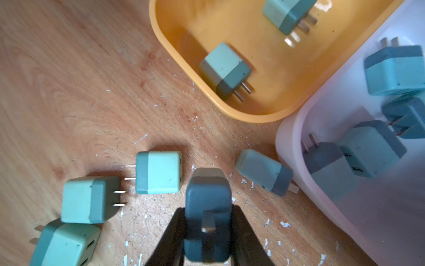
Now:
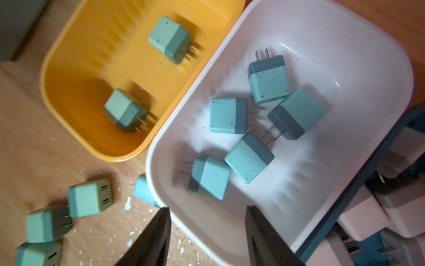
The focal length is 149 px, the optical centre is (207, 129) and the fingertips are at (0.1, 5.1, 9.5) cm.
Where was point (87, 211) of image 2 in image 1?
[161, 188]
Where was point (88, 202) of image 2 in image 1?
[164, 175]
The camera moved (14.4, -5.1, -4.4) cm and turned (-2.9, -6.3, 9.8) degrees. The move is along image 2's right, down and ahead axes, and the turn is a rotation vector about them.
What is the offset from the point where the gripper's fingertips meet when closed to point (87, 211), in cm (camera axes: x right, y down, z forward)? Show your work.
In image 1: (161, 188)
Lens distortion: small
With the camera's turn undone = (161, 188) rotated by (2.9, 6.3, -9.8) degrees = (189, 183)
Disparity in x = 189 − 87 = 102 px
Pixels from centre = 189 − 207 = -18 px
Depth = (focal length × move right − pixels from centre × move ahead) ÷ disparity = (149 × 14.4 − (-18) × (-4.4)) ÷ 102 = (2145.6 − 79.2) ÷ 102 = 2066.4 ÷ 102 = 20.3 cm
Right of the camera ≈ -16.4 cm
Down from the camera ≈ 10.4 cm
From the fingertips = (right, down, depth) − fingertips = (-16.4, 10.4, 20.3) − (0.1, 5.1, 9.5) = (-16.5, 5.3, 10.8) cm
Would closing now pinch that exact spot? no
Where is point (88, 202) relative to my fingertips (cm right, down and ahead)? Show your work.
In image 1: (164, 175)
Lens distortion: small
With the camera's turn undone = (164, 175) rotated by (2.9, 6.3, -9.8) degrees = (189, 171)
Disparity in x = 189 − 88 = 101 px
Pixels from centre = 189 − 207 = -18 px
Depth = (focal length × move right − pixels from centre × move ahead) ÷ disparity = (149 × 14.4 − (-18) × (-4.4)) ÷ 101 = (2145.6 − 79.2) ÷ 101 = 2066.4 ÷ 101 = 20.5 cm
Right of the camera ≈ -16.5 cm
Down from the camera ≈ 9.3 cm
From the fingertips = (right, down, depth) − fingertips = (-16.5, 9.3, 20.5) − (0.1, 5.1, 9.5) = (-16.6, 4.2, 11.0) cm
Would closing now pinch that exact spot? no
